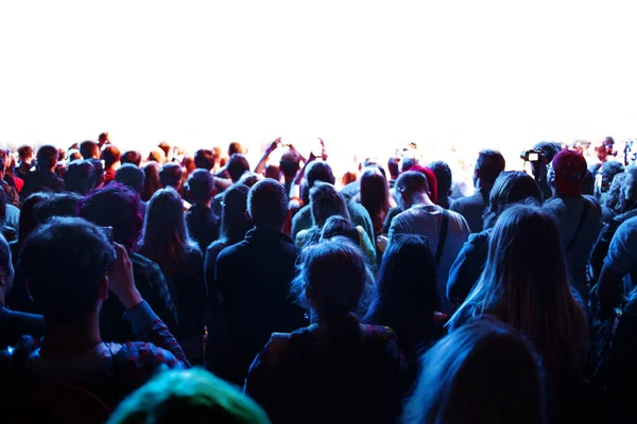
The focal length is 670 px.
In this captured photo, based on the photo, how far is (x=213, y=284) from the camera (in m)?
3.57

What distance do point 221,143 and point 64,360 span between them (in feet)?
53.5

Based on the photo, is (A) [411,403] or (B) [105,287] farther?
(B) [105,287]

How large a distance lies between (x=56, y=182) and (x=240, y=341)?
3.49 meters

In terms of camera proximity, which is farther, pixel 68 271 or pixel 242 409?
pixel 68 271

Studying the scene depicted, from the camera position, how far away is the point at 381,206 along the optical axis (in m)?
4.70

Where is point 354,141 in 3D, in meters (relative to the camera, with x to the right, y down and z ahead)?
(0.93, -1.85, 17.47)

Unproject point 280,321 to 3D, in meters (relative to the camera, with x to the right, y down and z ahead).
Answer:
(-0.18, 0.54, 3.26)

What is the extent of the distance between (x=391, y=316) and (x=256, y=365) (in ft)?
2.41

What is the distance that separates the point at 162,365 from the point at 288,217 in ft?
9.42

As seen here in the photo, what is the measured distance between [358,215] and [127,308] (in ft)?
7.56

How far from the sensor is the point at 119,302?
2.60 meters

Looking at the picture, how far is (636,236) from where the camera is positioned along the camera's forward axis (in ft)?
10.5

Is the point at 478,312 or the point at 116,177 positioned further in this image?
the point at 116,177

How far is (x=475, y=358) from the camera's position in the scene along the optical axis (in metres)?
1.28

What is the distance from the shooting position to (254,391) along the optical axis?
213 centimetres

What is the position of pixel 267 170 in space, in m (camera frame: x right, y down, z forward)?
(-0.47, -0.38, 6.03)

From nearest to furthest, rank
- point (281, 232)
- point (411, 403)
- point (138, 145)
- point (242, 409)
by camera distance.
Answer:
1. point (242, 409)
2. point (411, 403)
3. point (281, 232)
4. point (138, 145)

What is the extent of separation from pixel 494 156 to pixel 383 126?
561 inches

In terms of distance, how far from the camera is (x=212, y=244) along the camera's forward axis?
3744 millimetres

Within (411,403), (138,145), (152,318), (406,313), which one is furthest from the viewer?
(138,145)

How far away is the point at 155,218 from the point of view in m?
3.43

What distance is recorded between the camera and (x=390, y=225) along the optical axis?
4.25 meters
